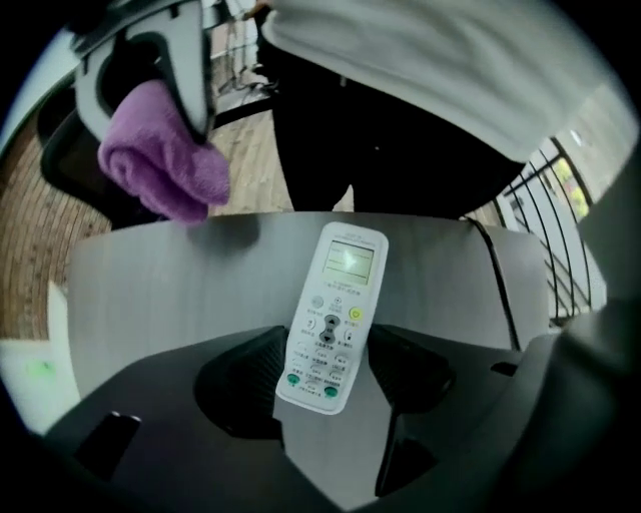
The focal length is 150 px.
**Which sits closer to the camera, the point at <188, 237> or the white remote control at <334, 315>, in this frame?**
white remote control at <334, 315>

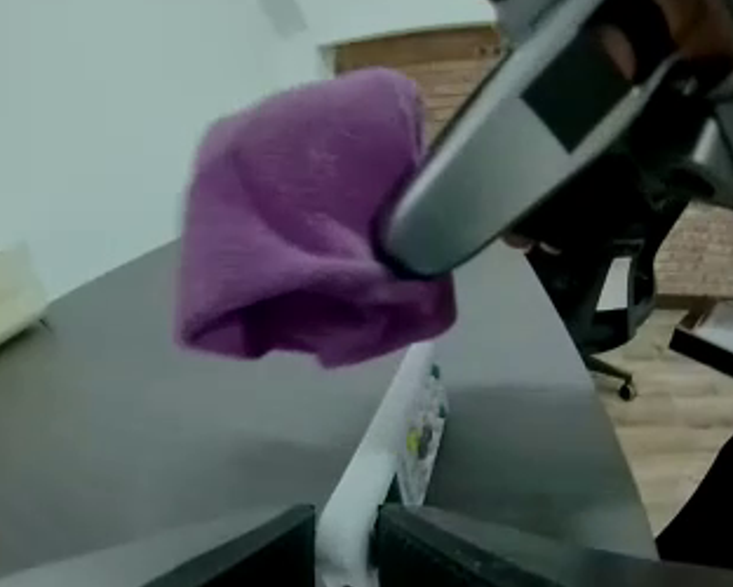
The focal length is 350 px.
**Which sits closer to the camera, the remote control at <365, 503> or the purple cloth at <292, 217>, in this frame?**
remote control

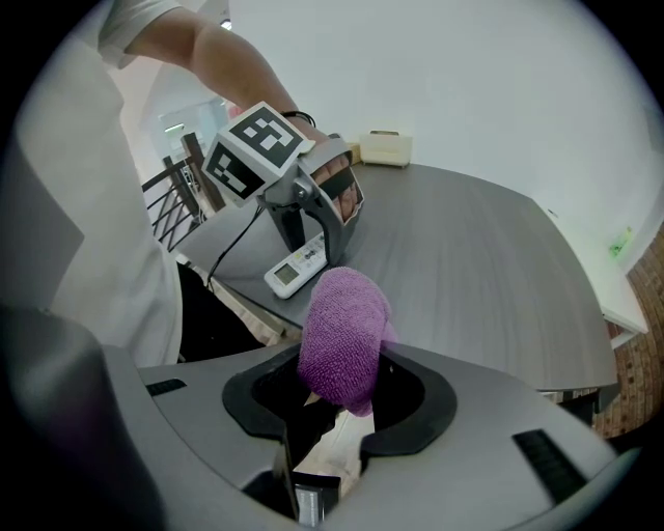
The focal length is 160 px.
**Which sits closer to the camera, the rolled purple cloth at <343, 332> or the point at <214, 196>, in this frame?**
rolled purple cloth at <343, 332>

